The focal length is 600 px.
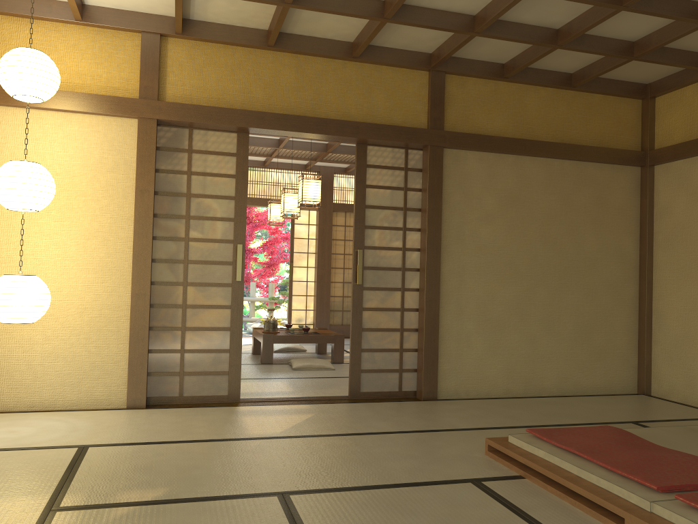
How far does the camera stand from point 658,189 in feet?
19.2

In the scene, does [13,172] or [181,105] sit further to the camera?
[181,105]

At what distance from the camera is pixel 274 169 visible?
10372 millimetres

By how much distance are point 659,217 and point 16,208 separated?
5472 mm

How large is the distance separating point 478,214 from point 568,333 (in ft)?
4.74

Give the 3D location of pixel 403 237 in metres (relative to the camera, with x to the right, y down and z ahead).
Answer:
(0.49, -0.22, 5.41)

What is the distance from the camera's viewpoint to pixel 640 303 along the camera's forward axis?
19.4 ft

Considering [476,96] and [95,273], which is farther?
[476,96]

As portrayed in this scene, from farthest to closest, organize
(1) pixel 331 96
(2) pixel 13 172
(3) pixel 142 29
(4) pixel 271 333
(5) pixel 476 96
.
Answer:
(4) pixel 271 333
(5) pixel 476 96
(1) pixel 331 96
(3) pixel 142 29
(2) pixel 13 172

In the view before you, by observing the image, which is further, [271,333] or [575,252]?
[271,333]

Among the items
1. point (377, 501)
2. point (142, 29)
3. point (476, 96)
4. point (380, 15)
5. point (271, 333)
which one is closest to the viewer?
point (377, 501)

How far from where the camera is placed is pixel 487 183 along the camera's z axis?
5516mm

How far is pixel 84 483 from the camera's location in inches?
115

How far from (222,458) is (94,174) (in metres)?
2.47

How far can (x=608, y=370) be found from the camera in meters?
5.83

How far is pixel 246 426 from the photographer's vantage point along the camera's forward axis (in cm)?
414

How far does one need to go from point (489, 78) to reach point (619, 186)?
1709 millimetres

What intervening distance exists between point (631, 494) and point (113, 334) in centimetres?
365

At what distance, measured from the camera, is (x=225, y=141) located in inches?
197

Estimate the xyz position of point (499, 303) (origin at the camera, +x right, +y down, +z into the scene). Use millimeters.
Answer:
(1374, 377, 5526)

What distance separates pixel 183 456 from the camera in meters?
3.40

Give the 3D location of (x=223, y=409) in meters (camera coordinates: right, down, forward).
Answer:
(-0.97, 1.13, 4.65)

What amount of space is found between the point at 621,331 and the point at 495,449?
9.62 ft
